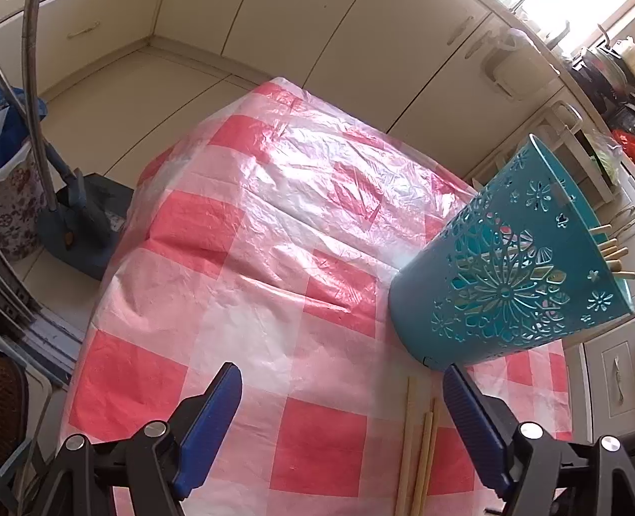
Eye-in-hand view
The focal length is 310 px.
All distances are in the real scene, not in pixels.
| measured distance the spot at 442,260 to the spot at 397,33 | 998 mm |
| estimated depth of the spot at 397,33 | 811 mm |
| camera-to-spot at 169,355 distance | 145 mm |
| the spot at 255,107 vs the spot at 407,481 depth delta | 120 mm |
| farther from lens, the spot at 489,88 or the spot at 492,451 | The spot at 489,88 |
| distance camera to the spot at 442,260 | 186 mm |
